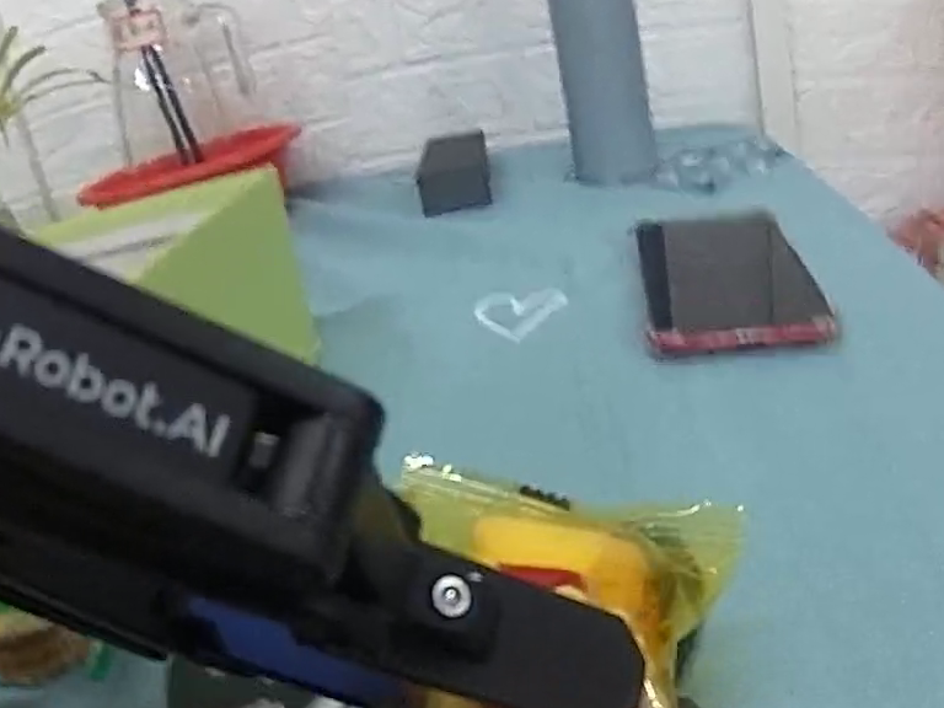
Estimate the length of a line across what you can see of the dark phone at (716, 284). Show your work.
Real size ≈ 7.4 cm
Edge pixels: (645, 291), (811, 276)
Size in pixels = sqrt((811 - 645)^2 + (291 - 276)^2) = 167 px
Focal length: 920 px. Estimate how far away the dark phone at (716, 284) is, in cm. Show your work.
Distance from the camera = focal length * real size / size in pixels = 920 * 7.4 / 167 = 40.8 cm
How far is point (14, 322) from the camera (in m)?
0.064
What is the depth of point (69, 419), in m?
0.066
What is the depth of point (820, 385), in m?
0.315
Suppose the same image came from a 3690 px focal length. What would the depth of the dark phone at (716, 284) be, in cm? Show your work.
Distance from the camera = focal length * real size / size in pixels = 3690 * 7.4 / 167 = 163.5 cm
